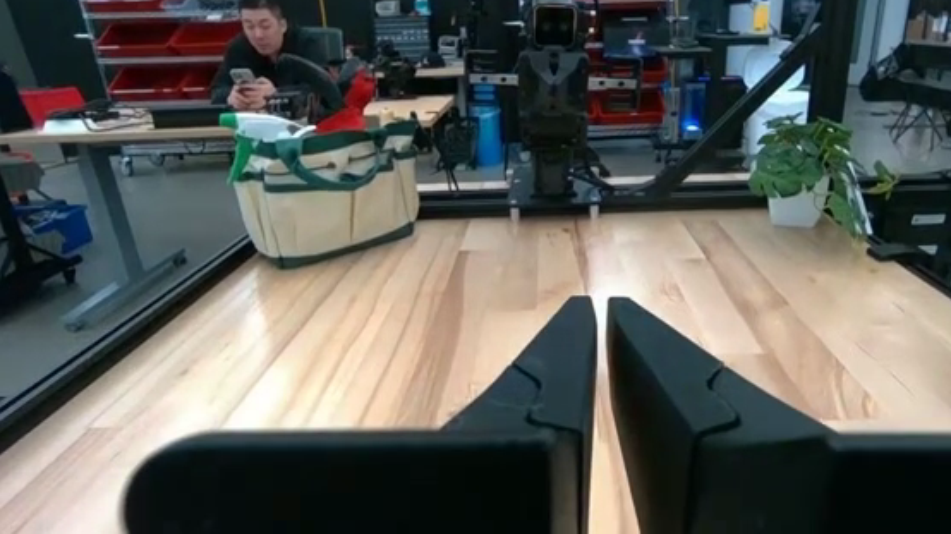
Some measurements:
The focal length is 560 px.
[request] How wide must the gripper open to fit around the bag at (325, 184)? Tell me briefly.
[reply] Looks like 13.2 cm.
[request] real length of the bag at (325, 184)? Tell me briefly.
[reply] around 19.5 cm
